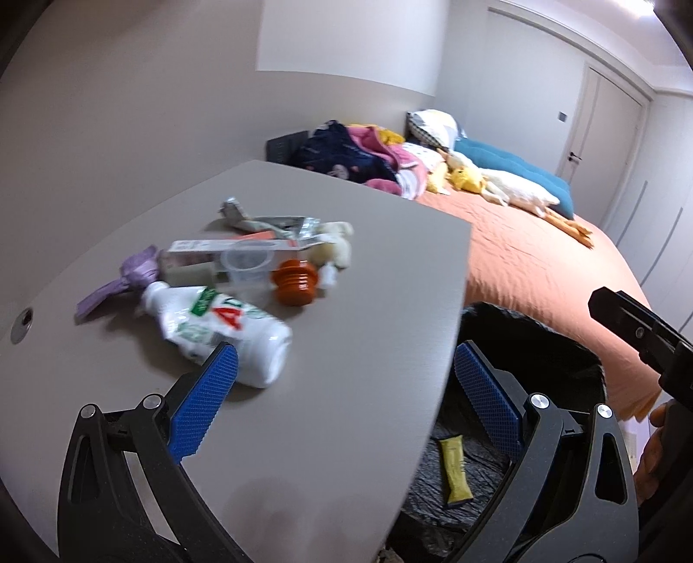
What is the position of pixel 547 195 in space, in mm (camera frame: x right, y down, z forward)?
(1237, -507, 1277)

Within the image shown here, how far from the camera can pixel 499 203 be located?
1.32m

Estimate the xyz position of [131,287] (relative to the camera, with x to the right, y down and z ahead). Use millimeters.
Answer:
(-223, 11, 207)

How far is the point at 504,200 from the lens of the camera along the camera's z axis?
1.33 meters

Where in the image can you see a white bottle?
[225, 334]

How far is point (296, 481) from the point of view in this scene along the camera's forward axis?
13.8 cm

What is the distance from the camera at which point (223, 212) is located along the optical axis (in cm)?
33.0

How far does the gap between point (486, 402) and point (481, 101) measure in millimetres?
3059

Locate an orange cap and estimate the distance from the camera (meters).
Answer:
(297, 282), 0.234 meters

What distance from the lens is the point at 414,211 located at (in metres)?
0.44

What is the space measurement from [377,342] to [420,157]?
1436 mm

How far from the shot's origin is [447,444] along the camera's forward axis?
407 mm

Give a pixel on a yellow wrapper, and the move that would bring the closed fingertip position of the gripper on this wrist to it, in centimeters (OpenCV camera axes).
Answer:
(455, 472), offset (19.1, 31.8, 22.6)

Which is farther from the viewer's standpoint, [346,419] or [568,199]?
[568,199]

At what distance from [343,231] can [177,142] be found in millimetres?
348

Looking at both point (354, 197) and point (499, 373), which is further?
point (354, 197)

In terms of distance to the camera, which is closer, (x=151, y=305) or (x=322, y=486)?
(x=322, y=486)

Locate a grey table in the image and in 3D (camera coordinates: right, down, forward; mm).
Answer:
(347, 303), at (-2, 27, 264)

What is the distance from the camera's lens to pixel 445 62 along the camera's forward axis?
2.00m

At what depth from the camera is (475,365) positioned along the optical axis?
8.9 centimetres

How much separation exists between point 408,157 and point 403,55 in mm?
833
